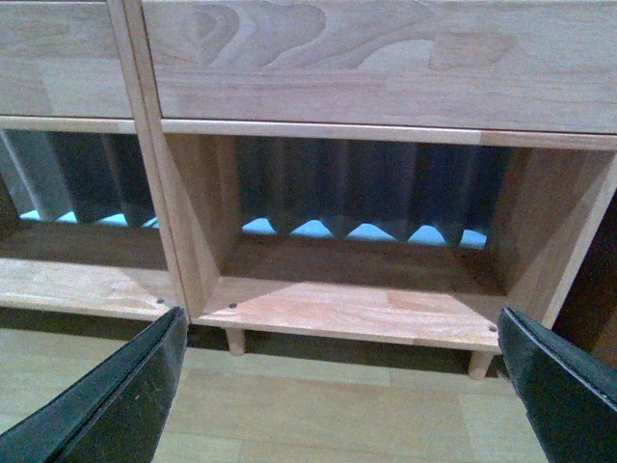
In camera coordinates, point x=414, y=56 has a depth of 399 mm.
The straight-line distance between point x=236, y=29 and point x=32, y=387 is 709 mm.
Of point x=236, y=29 and point x=408, y=367, the one in front from the camera's view is point x=236, y=29.
Of point x=597, y=374 and point x=32, y=387, the one sitting further away is point x=32, y=387.
The estimated depth of point x=149, y=60 from the camera is 440 mm.
From the viewpoint of this photo, point x=172, y=394 is 93 mm away.
The segment joining point x=172, y=394 and point x=149, y=60 has a length of 449 mm.
